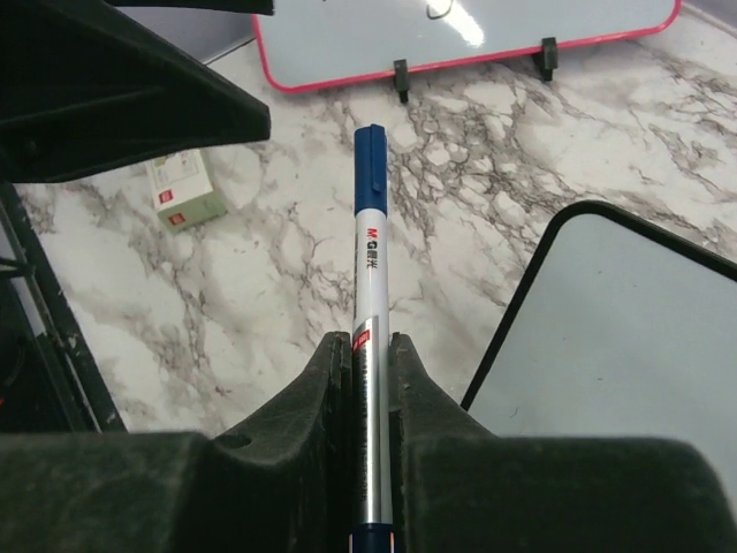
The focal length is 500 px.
Let me know the depth of the spot at pixel (x=541, y=380).
A) 0.256 m
B) 0.540 m
C) 1.138 m
A
If you stretched a string from the spot at pixel (x=607, y=144) straight to the spot at pixel (x=48, y=271), how long would it be?
A) 0.544 m
B) 0.314 m
C) 0.941 m
D) 0.182 m
A
Which of the spot at pixel (x=607, y=144) and the spot at pixel (x=440, y=377) is the camera farther from?
A) the spot at pixel (x=607, y=144)
B) the spot at pixel (x=440, y=377)
A
Now find how far the spot at pixel (x=541, y=380) is from the spot at pixel (x=115, y=500).
A) 0.251 m
B) 0.363 m
C) 0.174 m
D) 0.523 m
A
How far is the spot at pixel (x=586, y=239) located from the spot at pixel (x=689, y=165)?
A) 0.082 m
B) 0.159 m
C) 0.309 m
C
